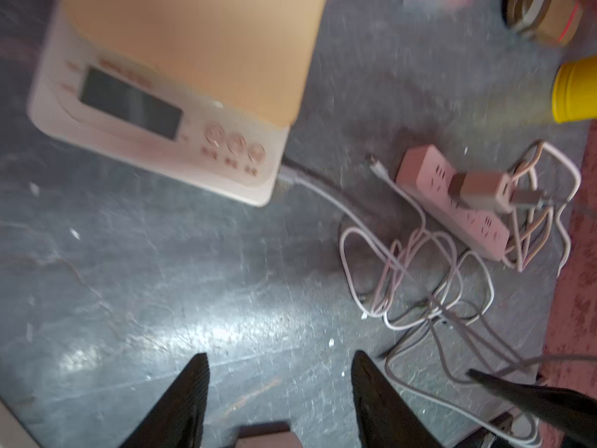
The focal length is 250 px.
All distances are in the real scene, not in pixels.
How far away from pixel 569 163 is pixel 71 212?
0.69 m

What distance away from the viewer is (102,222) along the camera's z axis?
14.5 cm

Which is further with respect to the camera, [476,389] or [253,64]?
[476,389]

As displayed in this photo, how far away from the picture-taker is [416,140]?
0.953 ft

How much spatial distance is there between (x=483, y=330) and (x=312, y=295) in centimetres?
37.9

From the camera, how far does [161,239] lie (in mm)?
164

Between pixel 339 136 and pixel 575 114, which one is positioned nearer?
pixel 339 136

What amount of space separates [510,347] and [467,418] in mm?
151

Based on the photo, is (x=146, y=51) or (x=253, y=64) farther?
(x=253, y=64)

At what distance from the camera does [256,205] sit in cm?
18.0

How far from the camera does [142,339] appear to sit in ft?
0.54

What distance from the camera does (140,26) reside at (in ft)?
0.39

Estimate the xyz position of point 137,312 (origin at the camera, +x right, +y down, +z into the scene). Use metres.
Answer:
(-0.109, 0.056, 0.162)

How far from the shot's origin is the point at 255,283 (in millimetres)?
207

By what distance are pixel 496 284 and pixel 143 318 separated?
0.52 meters

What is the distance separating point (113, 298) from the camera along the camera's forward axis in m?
0.15

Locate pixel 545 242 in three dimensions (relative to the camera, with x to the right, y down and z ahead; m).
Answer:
(0.492, 0.034, 0.543)
